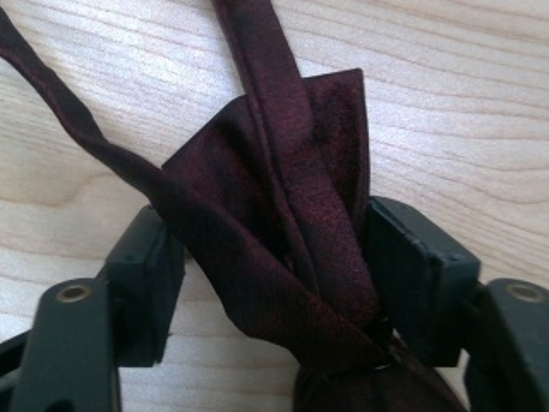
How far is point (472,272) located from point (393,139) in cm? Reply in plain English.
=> Around 5.2 centimetres, point to point.
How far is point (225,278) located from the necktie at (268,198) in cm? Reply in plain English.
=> Around 2.1 centimetres, point to point.
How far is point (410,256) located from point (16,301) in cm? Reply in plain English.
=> Around 10.8 centimetres, point to point.
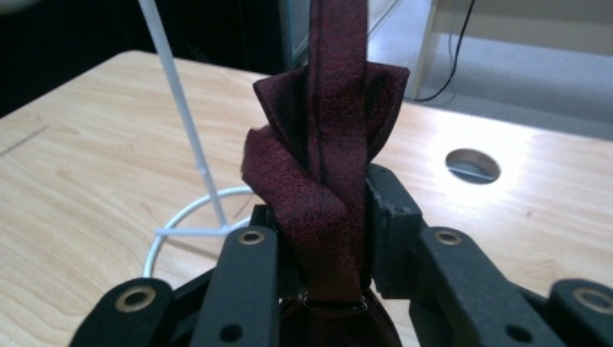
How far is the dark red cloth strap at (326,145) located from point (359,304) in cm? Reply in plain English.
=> Around 4.3 centimetres, point to point.
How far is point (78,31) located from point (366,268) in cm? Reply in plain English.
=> Around 133.8 centimetres, point to point.
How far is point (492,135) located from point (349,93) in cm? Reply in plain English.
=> Around 30.7 centimetres, point to point.
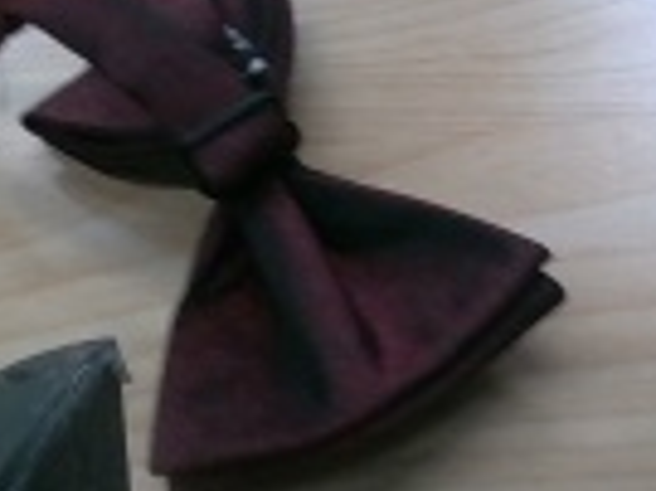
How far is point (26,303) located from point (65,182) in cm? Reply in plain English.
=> Around 3.1 centimetres, point to point.
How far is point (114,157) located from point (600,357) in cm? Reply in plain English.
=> Around 9.8 centimetres, point to point.
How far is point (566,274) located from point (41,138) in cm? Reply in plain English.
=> Around 10.7 centimetres, point to point.
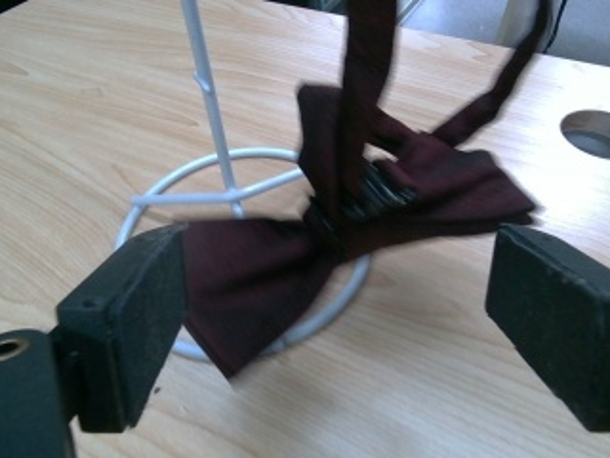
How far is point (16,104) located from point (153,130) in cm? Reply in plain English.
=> Around 12.7 centimetres, point to point.
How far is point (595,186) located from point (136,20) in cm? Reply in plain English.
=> Around 40.3 centimetres, point to point.
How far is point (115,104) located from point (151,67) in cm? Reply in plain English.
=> Around 5.0 centimetres, point to point.
